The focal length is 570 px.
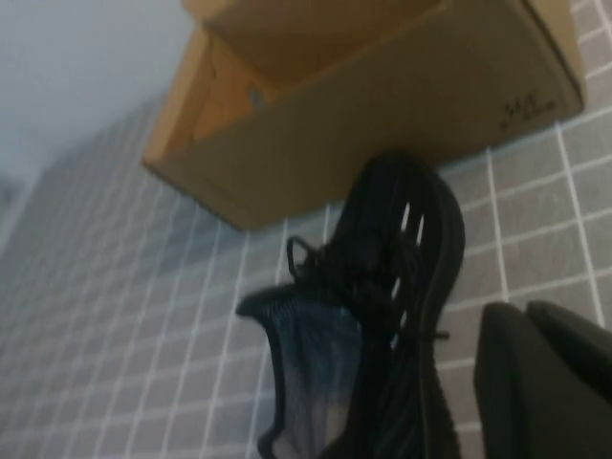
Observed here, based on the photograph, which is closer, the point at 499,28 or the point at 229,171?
the point at 499,28

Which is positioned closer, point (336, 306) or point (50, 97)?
point (336, 306)

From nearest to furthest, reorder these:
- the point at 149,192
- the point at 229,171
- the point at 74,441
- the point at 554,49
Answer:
the point at 554,49, the point at 229,171, the point at 74,441, the point at 149,192

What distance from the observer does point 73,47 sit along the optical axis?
91.7 cm

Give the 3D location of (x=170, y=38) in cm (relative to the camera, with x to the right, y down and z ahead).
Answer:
(-19.3, -30.0, 87.9)

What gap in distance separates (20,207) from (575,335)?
1212 mm

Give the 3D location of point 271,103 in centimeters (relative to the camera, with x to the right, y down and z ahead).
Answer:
(-1.9, -9.3, 40.2)

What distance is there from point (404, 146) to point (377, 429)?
0.688ft

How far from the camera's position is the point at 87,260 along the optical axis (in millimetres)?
789

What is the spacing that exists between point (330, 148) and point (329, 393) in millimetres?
182

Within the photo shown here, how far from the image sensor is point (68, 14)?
2.842 feet

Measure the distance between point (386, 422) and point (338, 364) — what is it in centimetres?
5.3

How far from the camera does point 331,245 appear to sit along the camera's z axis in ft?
1.25

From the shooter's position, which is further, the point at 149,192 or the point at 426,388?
the point at 149,192

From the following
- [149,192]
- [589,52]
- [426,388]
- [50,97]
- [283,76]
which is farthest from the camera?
[50,97]

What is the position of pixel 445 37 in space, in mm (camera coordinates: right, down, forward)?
(87, -118, 344)

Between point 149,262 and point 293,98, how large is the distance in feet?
1.12

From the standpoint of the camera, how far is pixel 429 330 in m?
0.34

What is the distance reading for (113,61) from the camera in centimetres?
92.8

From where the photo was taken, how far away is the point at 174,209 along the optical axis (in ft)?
2.30

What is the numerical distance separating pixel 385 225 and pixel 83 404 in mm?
397

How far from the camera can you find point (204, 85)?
0.56 metres

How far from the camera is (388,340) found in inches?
13.30
